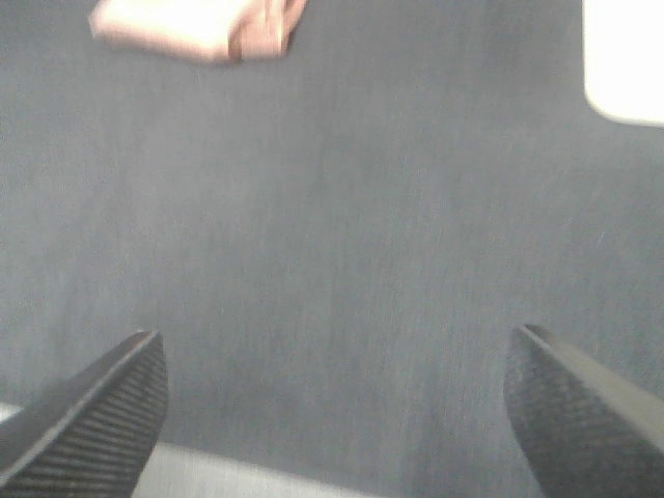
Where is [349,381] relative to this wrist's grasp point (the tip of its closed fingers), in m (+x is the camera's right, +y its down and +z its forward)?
(0.011, 0.070, 0.231)

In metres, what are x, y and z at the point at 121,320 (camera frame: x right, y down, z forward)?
(-0.156, 0.066, 0.387)

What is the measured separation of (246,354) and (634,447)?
0.32 metres

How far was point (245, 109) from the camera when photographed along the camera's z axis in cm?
48.0

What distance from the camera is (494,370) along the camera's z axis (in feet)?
1.14

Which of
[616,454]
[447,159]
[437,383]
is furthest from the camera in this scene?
[447,159]

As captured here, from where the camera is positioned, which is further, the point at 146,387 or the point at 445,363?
the point at 445,363

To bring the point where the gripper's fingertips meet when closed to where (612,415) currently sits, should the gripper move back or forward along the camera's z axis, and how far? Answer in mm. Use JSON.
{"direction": "back", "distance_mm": 40}

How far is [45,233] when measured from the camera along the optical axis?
43.0cm

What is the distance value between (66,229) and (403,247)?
0.903 ft

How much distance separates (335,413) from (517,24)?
1.309ft

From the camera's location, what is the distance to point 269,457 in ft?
1.09

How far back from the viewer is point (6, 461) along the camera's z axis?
0.07 m

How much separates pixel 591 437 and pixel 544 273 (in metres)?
0.31

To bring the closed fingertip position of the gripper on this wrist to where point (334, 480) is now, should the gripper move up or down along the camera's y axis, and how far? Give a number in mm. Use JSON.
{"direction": "down", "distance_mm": 122}

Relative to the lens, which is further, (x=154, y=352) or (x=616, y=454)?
(x=154, y=352)

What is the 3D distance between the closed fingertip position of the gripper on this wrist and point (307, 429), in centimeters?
23.9

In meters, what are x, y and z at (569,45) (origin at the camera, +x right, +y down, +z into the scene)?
(0.220, -0.173, 0.486)

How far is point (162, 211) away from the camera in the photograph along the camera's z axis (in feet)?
1.42

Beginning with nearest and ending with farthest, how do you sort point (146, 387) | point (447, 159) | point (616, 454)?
1. point (616, 454)
2. point (146, 387)
3. point (447, 159)

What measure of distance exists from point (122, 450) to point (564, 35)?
52.2 cm

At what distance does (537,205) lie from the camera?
407 mm

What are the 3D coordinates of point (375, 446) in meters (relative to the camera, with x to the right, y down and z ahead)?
(0.027, 0.136, 0.330)

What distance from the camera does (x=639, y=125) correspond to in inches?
17.13

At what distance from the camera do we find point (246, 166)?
44.9 cm

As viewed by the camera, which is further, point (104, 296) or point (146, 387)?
point (104, 296)

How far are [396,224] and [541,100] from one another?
0.18 meters
